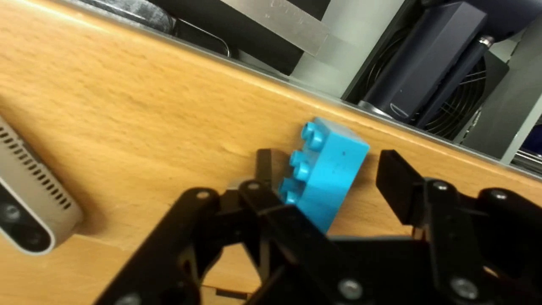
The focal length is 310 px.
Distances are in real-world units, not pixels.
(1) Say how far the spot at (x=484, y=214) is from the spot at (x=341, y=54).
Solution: 9.3 in
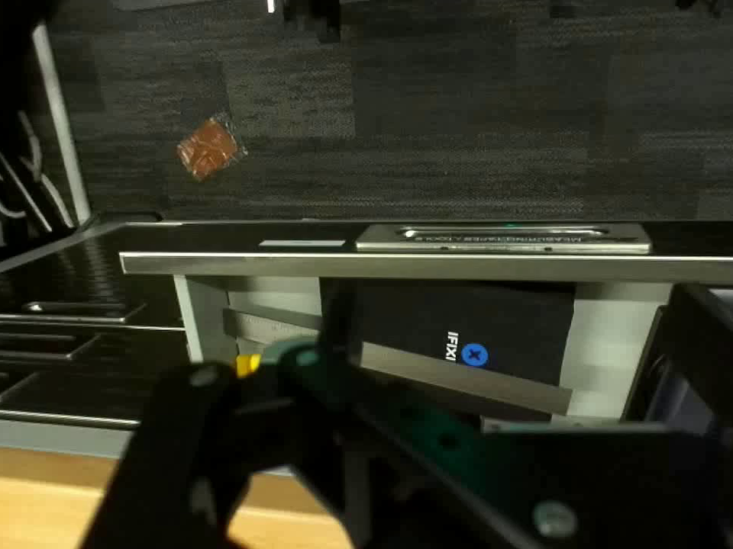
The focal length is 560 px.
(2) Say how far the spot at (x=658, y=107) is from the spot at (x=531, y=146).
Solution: 10.9 in
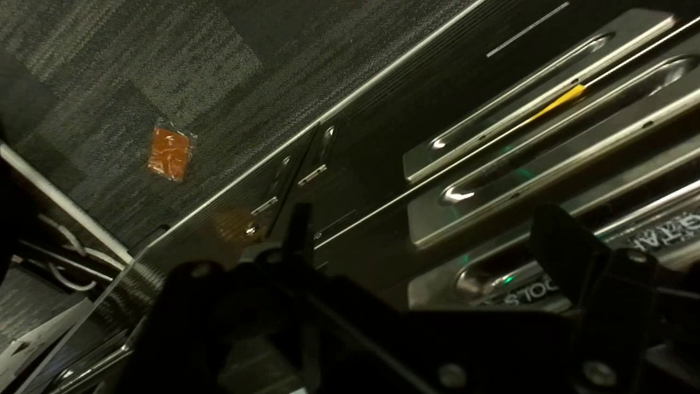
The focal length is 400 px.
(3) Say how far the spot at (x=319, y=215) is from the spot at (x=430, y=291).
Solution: 8.0 in
